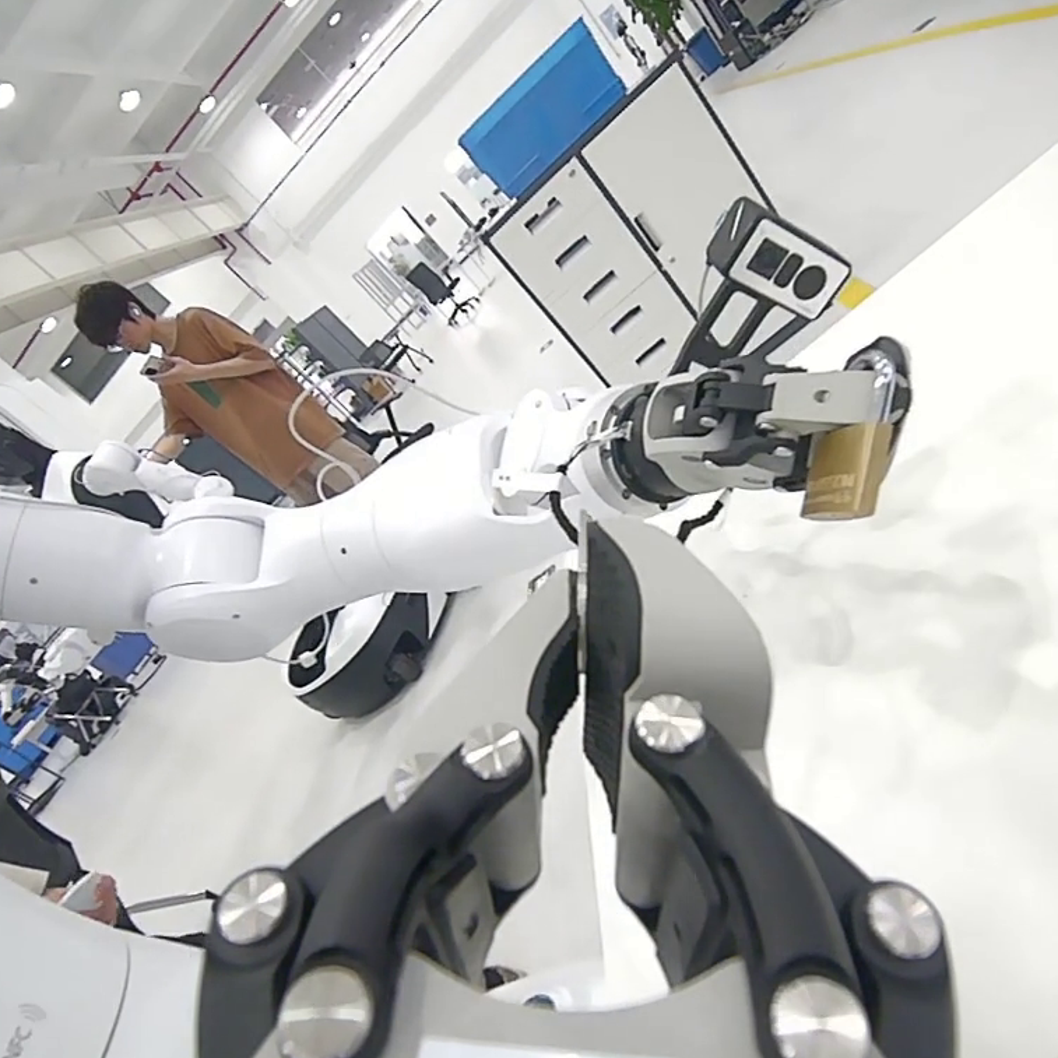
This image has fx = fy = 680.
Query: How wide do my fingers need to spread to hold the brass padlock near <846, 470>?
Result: 2.8 cm
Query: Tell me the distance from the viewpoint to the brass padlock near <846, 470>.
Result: 25.0 cm
